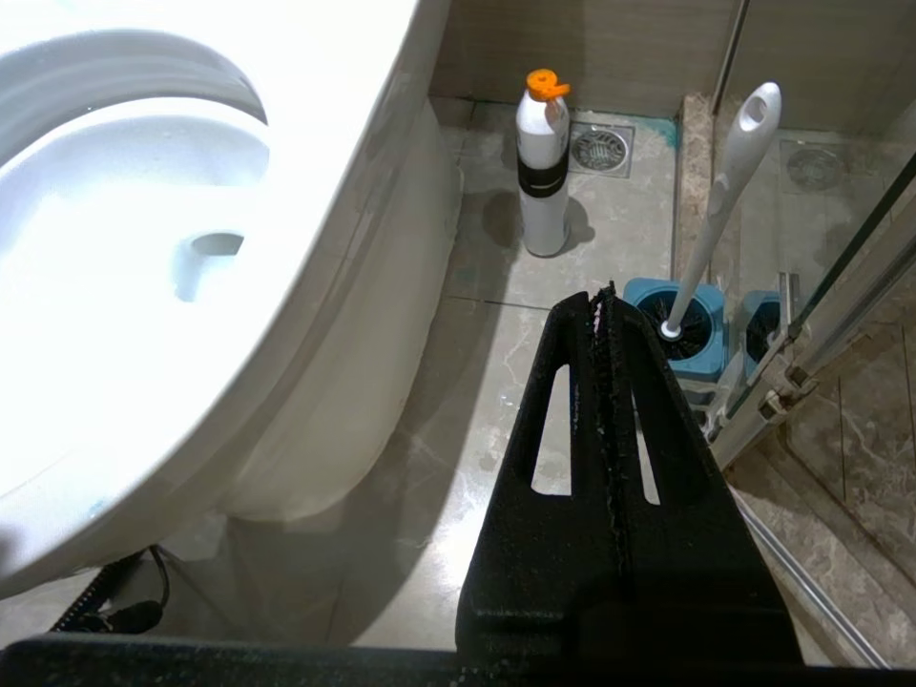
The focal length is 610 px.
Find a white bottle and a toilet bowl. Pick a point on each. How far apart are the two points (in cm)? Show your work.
White bottle: pixel (541, 108), depth ≈ 61.7 cm
Toilet bowl: pixel (189, 173), depth ≈ 55.3 cm
Gap in the image plane ≈ 33.1 cm
Depth gap = 61.7 - 55.3 = 6.4 cm
Straight-line distance = √(gap in the image plane² + depth gap²) = √(33.1² + 6.4²) = 33.7 cm
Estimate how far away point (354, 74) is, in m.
0.430
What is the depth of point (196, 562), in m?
0.674
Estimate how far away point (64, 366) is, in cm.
49.2
